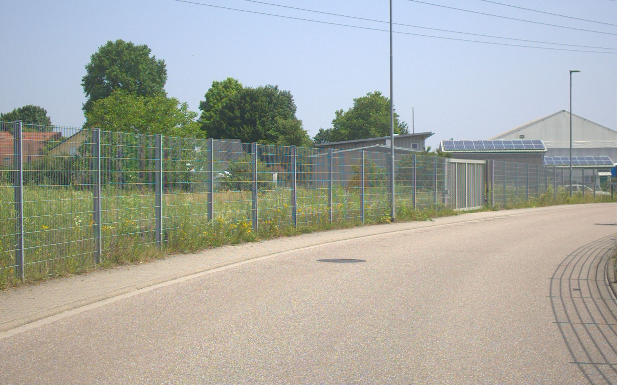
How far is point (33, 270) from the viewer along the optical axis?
14.2 meters

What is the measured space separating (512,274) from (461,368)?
27.0ft

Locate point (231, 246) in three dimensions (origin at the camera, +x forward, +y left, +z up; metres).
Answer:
(21.28, 1.44, -1.11)

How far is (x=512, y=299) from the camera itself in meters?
13.5

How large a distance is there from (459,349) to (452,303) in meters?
3.59

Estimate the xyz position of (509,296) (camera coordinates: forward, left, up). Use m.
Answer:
(13.80, -2.55, -1.35)

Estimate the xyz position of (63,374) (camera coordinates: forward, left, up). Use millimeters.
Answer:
(8182, 1807, -1373)

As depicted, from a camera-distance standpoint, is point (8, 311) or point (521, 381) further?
point (8, 311)

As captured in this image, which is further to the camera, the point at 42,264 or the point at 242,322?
the point at 42,264

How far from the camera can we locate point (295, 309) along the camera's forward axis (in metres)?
12.2

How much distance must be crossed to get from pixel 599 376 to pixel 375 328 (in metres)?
2.87

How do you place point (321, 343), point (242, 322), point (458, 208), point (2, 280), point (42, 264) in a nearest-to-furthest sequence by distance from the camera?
point (321, 343)
point (242, 322)
point (2, 280)
point (42, 264)
point (458, 208)

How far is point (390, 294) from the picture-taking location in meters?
13.8

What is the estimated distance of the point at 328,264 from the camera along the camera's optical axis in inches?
709

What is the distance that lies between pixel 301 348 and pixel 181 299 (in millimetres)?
3730

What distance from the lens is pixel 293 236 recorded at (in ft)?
80.6

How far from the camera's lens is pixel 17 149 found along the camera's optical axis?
13677 mm

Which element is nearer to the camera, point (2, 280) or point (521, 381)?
point (521, 381)

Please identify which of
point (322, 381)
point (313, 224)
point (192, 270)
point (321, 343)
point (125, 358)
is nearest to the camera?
point (322, 381)

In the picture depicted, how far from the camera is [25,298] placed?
41.1 feet

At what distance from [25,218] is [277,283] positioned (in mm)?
3608

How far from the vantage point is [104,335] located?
1014cm

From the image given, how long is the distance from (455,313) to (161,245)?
751 centimetres
